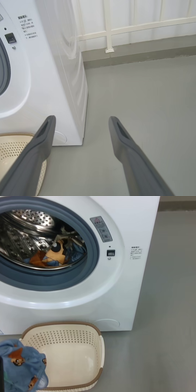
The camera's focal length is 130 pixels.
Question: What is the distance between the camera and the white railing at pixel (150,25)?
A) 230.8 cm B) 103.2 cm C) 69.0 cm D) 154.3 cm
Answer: B

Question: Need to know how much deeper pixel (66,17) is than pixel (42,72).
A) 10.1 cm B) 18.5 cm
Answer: A

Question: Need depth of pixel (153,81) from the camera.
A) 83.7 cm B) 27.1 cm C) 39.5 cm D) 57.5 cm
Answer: A

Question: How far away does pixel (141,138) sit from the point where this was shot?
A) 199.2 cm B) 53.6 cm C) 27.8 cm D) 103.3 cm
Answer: B

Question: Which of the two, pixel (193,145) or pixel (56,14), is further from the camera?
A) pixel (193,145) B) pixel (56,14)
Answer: A

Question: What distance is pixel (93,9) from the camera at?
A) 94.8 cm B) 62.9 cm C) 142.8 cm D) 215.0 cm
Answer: A

